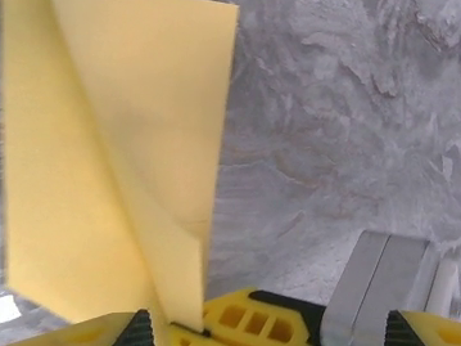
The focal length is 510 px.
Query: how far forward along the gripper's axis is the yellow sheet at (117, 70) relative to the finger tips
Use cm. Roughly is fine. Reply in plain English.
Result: Moving straight along its axis, the tool tip reaches the level of the yellow sheet at (117, 70) after 11 cm.
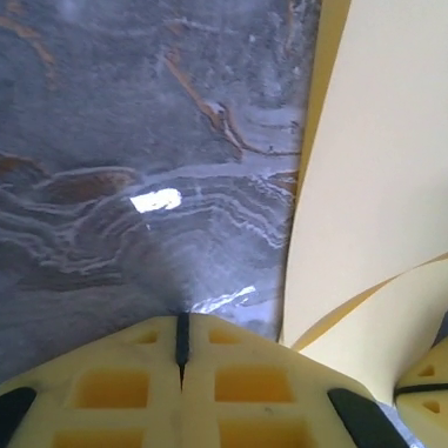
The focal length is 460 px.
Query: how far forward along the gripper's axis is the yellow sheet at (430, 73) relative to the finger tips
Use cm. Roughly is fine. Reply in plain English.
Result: Moving straight along its axis, the tool tip reaches the level of the yellow sheet at (430, 73) after 4 cm.
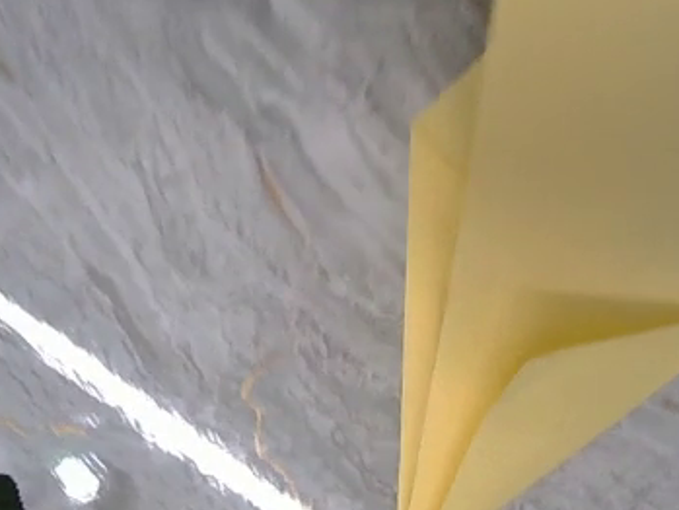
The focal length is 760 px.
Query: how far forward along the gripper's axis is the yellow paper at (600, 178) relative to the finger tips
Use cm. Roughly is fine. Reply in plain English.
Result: Moving straight along its axis, the tool tip reaches the level of the yellow paper at (600, 178) after 10 cm.
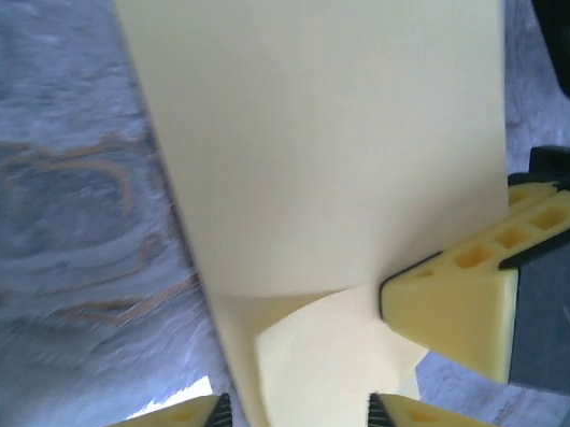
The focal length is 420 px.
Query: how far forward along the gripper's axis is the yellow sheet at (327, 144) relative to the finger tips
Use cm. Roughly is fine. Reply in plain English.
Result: Moving straight along its axis, the tool tip reaches the level of the yellow sheet at (327, 144) after 6 cm.
